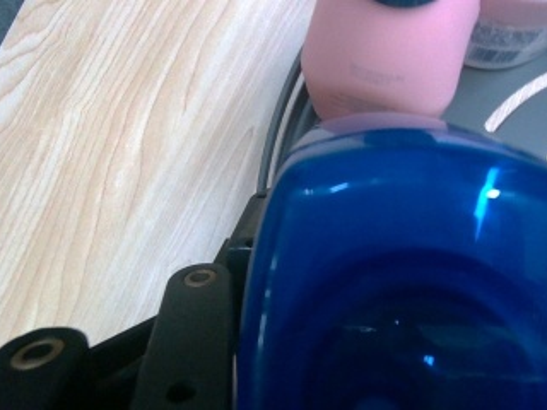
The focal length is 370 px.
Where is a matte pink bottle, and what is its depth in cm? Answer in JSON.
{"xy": [383, 52], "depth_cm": 13.2}
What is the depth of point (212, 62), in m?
0.24
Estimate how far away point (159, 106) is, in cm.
24.3
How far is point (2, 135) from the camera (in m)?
0.25
